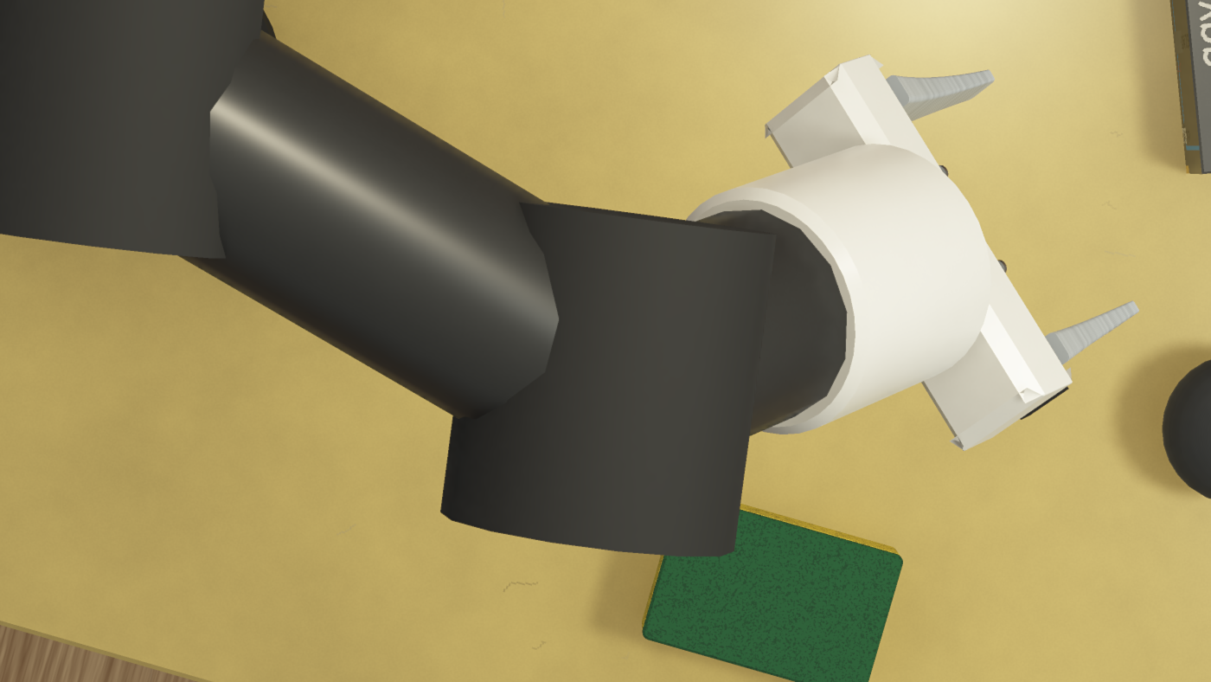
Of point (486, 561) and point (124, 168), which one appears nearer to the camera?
point (124, 168)

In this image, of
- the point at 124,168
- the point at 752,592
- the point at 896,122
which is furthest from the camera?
the point at 752,592

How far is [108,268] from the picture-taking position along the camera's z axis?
1.434m

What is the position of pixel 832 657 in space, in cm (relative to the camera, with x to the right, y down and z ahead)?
(8.6, 12.0, 140.8)

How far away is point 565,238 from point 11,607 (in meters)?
0.528

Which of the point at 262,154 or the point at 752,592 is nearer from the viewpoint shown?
the point at 262,154

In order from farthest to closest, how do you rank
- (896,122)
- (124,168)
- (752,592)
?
1. (752,592)
2. (896,122)
3. (124,168)

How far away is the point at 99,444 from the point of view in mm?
1438

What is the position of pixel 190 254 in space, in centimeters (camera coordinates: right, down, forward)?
(-10.6, -2.2, 95.0)

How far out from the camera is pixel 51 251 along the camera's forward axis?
1.434 metres

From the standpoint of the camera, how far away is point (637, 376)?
0.977 metres

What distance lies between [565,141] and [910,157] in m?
0.349

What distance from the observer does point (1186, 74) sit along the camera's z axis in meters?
1.406

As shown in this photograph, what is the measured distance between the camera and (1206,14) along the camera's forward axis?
4.560 ft

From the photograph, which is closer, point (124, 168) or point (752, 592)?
point (124, 168)

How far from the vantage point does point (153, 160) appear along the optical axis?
36.94 inches

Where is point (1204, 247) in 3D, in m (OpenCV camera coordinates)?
(0.231, -0.036, 1.433)

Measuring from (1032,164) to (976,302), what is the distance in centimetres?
34.8

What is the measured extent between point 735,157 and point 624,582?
16.9 centimetres

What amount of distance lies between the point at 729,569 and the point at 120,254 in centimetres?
26.4

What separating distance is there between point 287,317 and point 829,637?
466mm

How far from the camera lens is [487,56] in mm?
1430

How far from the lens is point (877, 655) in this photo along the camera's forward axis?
144.2 cm
